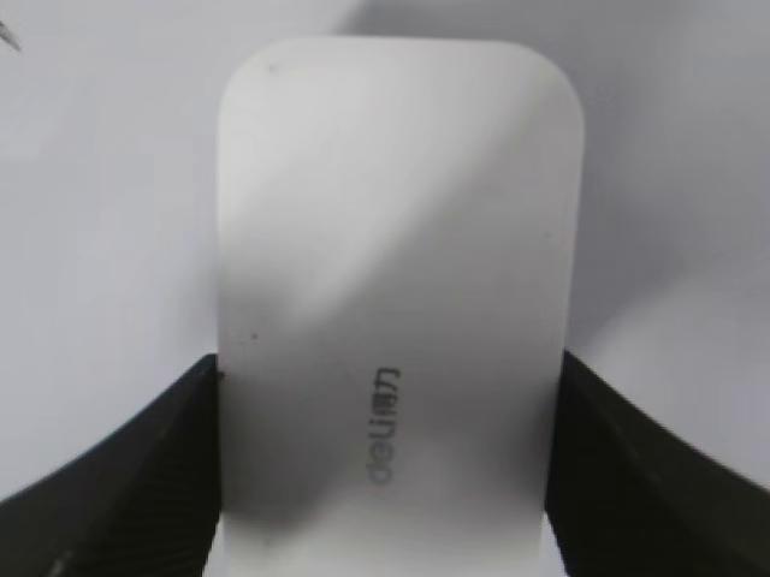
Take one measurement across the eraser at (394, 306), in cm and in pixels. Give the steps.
Physical span ~ 6.0 cm
Edges: (218, 306), (568, 306)
Apparent span = 568 - 218 = 350 px
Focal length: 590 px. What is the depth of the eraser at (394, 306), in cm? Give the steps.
Depth = focal length * physical span / apparent span = 590 * 6.0 / 350 = 10.1 cm
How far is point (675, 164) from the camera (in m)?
0.15
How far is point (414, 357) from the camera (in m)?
0.10
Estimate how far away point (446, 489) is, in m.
0.10
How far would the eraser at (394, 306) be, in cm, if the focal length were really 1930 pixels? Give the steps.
Depth = focal length * physical span / apparent span = 1930 * 6.0 / 350 = 33.1 cm
